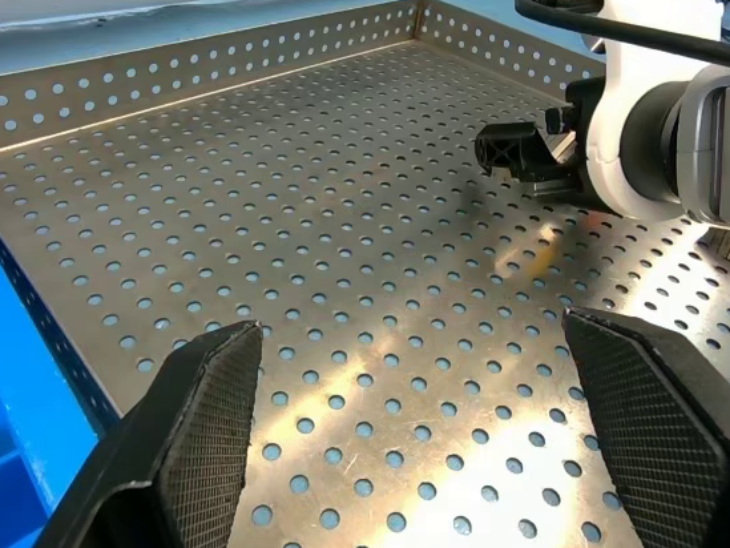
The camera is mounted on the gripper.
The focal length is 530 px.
1. What's the depth of the surface at (450, 355) in this frame (centimeters)?
About 22.2 cm
2. Can you tell how far the surface at (508, 220) is from the camera (centimeters)?
About 29.8 cm
3. Can you tell how far the surface at (714, 325) is from the camera (centimeters)?
About 25.7 cm
4. depth from camera for the surface at (525, 511)
[centimeters]
About 17.9 cm
5. From this vantage point, how far off is the surface at (31, 463) (centimeters)?
About 11.5 cm
6. 50 cm: is the surface at (391, 285) farther than that from the camera? Answer yes or no.
No
